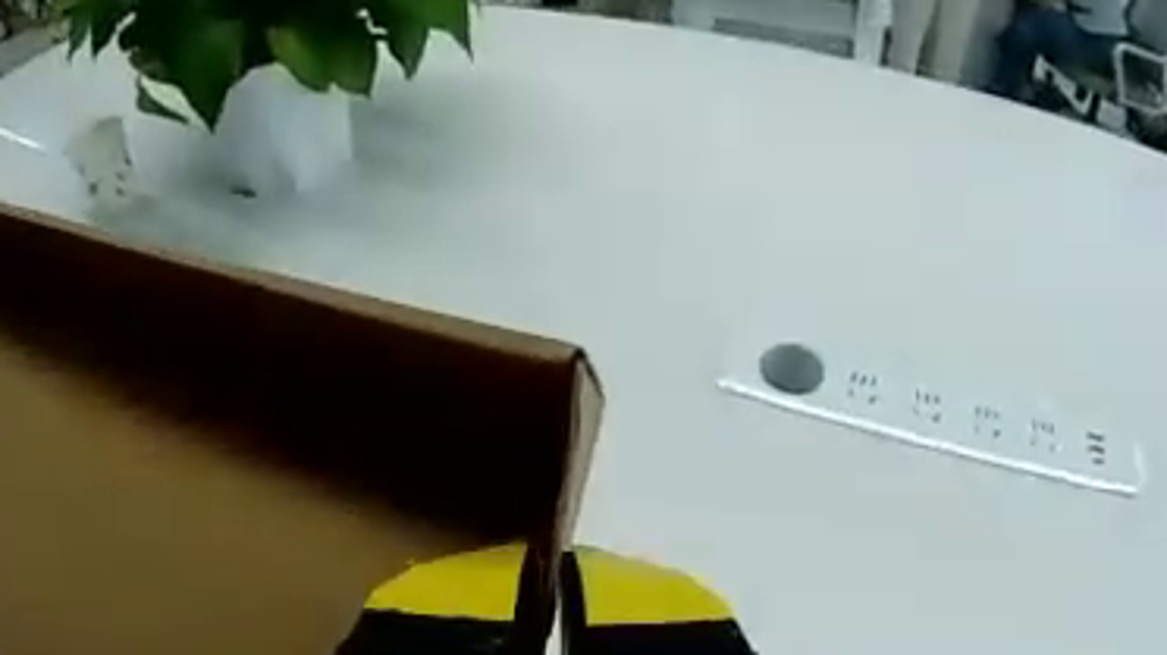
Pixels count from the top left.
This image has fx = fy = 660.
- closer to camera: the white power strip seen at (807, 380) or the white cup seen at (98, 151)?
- the white power strip
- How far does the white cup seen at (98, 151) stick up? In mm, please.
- 79 mm
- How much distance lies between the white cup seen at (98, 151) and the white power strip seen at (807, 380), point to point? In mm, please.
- 627 mm
